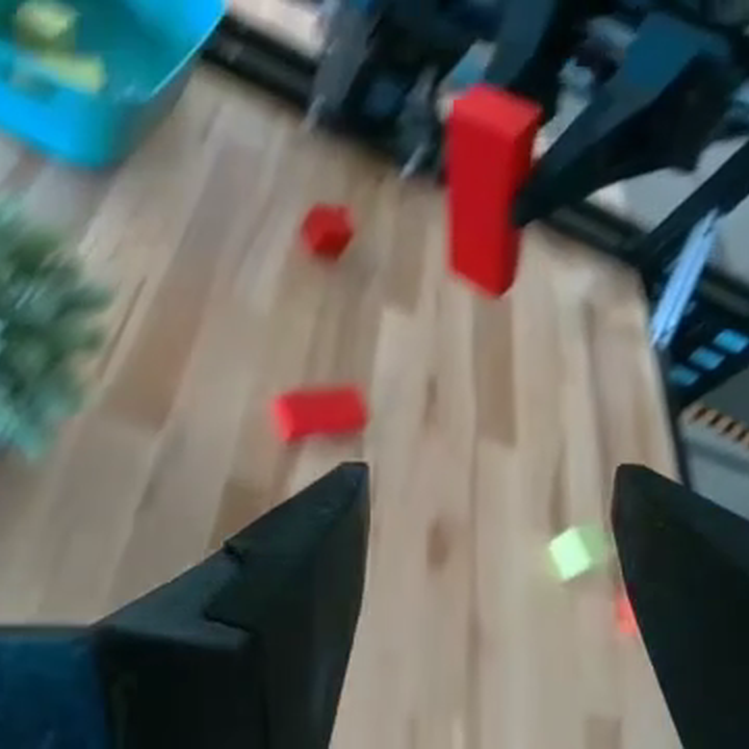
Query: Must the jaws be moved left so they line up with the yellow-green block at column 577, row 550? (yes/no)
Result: No
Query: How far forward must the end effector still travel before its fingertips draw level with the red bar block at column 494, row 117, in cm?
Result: Around 12.0 cm
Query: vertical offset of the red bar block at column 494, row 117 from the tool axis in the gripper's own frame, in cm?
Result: Up by 6.1 cm
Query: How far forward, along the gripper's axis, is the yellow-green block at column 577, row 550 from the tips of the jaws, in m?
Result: Around 0.334 m
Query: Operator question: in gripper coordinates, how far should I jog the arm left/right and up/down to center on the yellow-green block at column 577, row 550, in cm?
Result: Right by 9.0 cm, down by 23.5 cm
